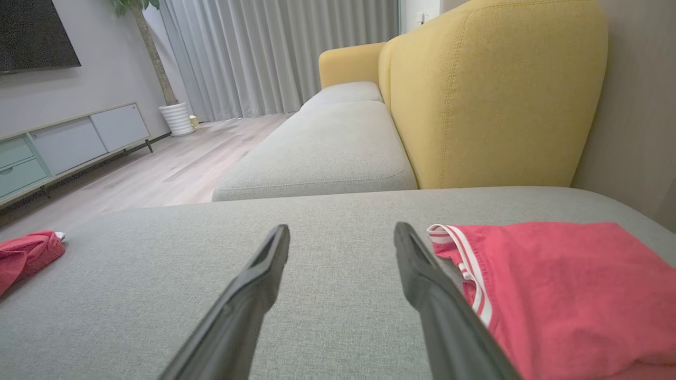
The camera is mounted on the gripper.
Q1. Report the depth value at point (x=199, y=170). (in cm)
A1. 194.5 centimeters.

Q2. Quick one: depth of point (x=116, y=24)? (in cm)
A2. 265.6 centimeters.

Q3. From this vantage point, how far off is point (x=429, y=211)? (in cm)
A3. 39.5 centimeters.

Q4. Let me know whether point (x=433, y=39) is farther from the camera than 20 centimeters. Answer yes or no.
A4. Yes.

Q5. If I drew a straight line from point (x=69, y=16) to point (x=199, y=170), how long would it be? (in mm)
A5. 2055 millimeters.

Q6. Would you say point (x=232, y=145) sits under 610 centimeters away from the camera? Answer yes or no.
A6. Yes.

